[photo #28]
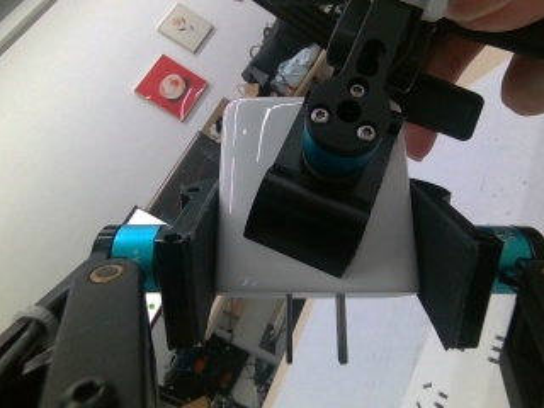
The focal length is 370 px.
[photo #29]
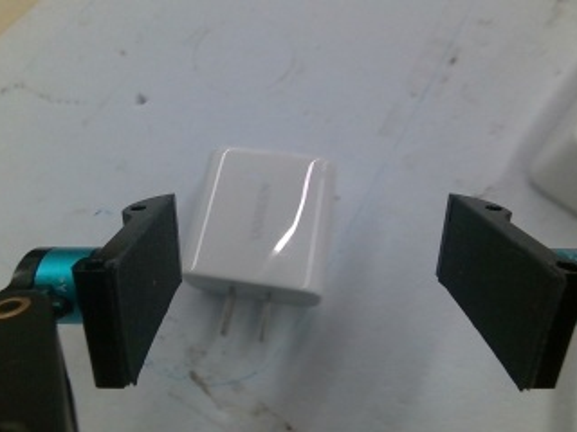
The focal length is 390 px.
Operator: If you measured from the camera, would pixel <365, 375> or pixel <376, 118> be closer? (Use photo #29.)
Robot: pixel <365, 375>
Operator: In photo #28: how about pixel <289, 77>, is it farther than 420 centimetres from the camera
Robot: nope
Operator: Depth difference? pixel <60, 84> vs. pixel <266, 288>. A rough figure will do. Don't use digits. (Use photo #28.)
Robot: three hundred twelve centimetres
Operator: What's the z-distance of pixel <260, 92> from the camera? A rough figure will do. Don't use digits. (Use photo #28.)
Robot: three hundred sixteen centimetres
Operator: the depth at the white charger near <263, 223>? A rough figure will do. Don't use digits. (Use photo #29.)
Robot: thirteen centimetres
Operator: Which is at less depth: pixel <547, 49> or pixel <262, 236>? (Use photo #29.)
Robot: pixel <262, 236>
